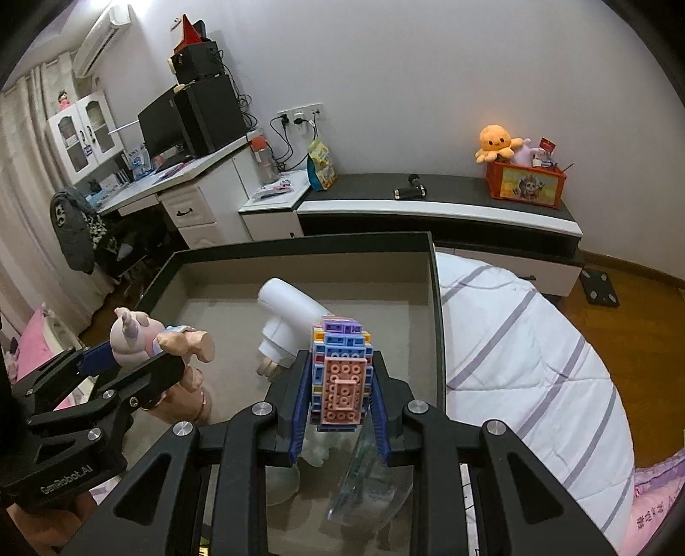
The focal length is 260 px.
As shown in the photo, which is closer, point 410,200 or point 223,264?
point 223,264

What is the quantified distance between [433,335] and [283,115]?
1.312 meters

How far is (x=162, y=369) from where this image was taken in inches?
4.23

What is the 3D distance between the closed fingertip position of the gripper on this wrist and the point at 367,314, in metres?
0.097

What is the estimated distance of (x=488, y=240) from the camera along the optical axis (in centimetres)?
83.3

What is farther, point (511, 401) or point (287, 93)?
point (287, 93)

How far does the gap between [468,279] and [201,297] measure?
28.8cm

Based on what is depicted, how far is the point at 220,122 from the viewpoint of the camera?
0.942 m

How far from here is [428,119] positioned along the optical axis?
89.8 centimetres

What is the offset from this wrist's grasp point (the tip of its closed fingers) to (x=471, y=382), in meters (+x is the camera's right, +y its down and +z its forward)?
(0.094, 0.027, 0.034)

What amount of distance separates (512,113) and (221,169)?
1273 mm

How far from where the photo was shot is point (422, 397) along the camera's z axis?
160mm

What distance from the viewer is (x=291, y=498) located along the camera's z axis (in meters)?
0.130

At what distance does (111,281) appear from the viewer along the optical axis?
5.789 feet

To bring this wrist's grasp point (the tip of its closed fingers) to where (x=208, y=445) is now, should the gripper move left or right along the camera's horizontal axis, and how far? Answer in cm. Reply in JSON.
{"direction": "left", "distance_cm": 3.9}

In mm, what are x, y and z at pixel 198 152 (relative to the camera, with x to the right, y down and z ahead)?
(-636, -649, 967)

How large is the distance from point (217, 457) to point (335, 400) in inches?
1.96

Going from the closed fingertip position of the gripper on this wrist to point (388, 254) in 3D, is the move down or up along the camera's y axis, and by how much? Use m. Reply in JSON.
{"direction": "up", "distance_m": 0.069}

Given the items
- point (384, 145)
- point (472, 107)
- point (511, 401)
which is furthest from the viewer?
point (384, 145)

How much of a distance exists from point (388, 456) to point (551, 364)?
0.173 metres

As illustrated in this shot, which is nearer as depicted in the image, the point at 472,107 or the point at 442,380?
the point at 442,380

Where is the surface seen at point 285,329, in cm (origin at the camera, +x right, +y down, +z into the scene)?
(-3.5, 2.5, 17.7)

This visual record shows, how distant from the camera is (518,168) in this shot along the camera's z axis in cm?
72.7

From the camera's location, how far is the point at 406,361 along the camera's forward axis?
0.185 metres

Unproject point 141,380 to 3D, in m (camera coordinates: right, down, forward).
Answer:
(-0.093, 0.042, 0.095)

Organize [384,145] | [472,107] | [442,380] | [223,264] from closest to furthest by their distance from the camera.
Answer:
[442,380]
[223,264]
[472,107]
[384,145]

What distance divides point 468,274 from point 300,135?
1200 millimetres
